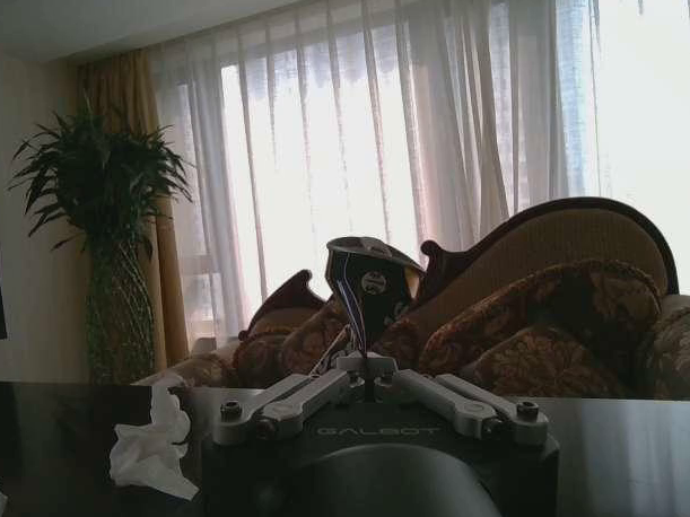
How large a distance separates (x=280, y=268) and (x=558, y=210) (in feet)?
5.065

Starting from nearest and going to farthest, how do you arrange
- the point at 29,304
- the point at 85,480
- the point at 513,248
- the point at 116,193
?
the point at 85,480 → the point at 513,248 → the point at 116,193 → the point at 29,304

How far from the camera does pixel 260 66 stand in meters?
2.547

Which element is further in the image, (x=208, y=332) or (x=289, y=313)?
(x=208, y=332)

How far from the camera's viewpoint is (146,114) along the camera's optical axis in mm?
2666

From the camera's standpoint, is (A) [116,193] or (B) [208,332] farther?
(B) [208,332]

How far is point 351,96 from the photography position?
7.821ft

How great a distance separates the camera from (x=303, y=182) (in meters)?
2.502

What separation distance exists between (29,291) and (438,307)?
7.443ft

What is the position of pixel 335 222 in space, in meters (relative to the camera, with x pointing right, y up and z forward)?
(-0.050, 0.196, 2.453)

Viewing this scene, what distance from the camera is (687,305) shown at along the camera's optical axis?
120.1 cm

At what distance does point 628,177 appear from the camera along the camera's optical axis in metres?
2.008

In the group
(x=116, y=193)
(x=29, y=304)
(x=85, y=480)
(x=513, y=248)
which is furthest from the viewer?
(x=29, y=304)

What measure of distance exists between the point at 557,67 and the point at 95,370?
8.548 ft

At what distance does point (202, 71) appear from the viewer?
2676 mm

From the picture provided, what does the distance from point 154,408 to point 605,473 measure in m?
0.373

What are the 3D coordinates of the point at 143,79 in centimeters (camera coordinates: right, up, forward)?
(-122.6, 109.3, 267.6)

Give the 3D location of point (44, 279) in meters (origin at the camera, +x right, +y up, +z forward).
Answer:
(-1.747, -0.121, 2.534)

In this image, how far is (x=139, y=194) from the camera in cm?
203.5

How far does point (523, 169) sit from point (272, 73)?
4.832 feet

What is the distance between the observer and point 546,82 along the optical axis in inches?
82.84

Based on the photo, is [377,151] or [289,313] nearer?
[289,313]

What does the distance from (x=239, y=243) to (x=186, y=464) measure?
2.330m
